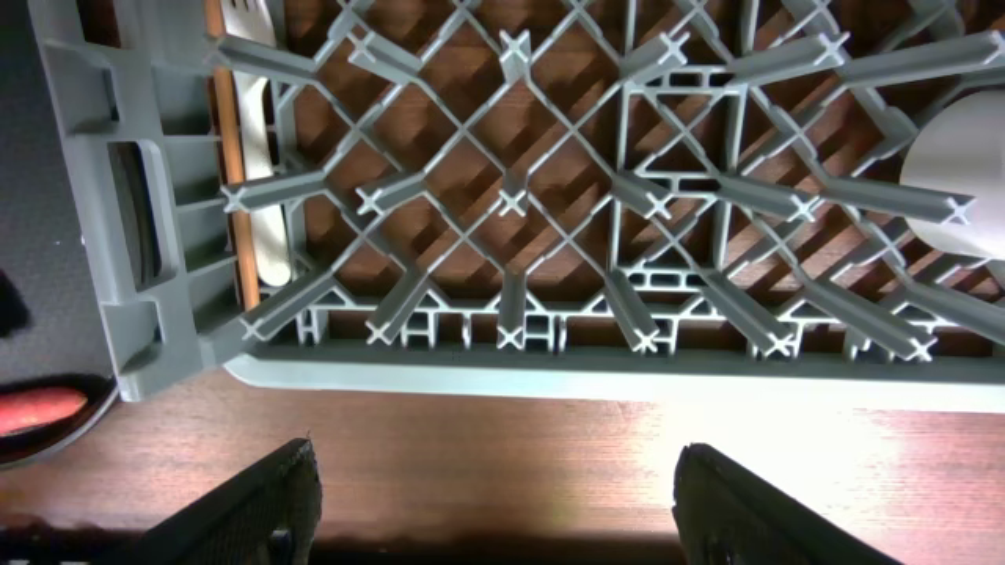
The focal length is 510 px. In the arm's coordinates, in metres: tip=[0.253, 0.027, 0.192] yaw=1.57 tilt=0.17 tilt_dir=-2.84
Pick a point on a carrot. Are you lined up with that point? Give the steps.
Carrot: at (36, 407)
Spot straight below the gripper: (518, 251)
Error right in the image ≈ -0.297 m
Error up in the image ≈ -0.099 m
Image right, in the arm's axes = (cos(yaw), sin(yaw)) = (cos(1.57), sin(1.57)) = (0.001, 1.000)
Image up, in the arm's axes = (-sin(yaw), cos(yaw)) = (-1.000, 0.001)
Move = error right × image right + error up × image up = -0.297 × (0.001, 1.000) + (-0.099) × (-1.000, 0.001) = (0.099, -0.297) m
New position = tip + move = (0.253, 0.027) + (0.099, -0.297) = (0.352, -0.270) m
Length of the move = √(0.099² + (-0.297)²) = 0.313 m
Lined up (within 0.02 m)? 0.313 ≥ 0.02, so no
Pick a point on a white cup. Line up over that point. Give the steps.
White cup: at (953, 164)
Spot straight below the gripper: (518, 251)
Error right in the image ≈ 0.185 m
Error up in the image ≈ 0.050 m
Image right, in the arm's axes = (cos(yaw), sin(yaw)) = (cos(1.57), sin(1.57)) = (0.001, 1.000)
Image up, in the arm's axes = (-sin(yaw), cos(yaw)) = (-1.000, 0.001)
Move = error right × image right + error up × image up = 0.185 × (0.001, 1.000) + 0.050 × (-1.000, 0.001) = (-0.050, 0.185) m
New position = tip + move = (0.253, 0.027) + (-0.050, 0.185) = (0.203, 0.212) m
Length of the move = √((-0.050)² + 0.185²) = 0.192 m
Lined up before moving (within 0.02 m)? 0.192 ≥ 0.02, so no
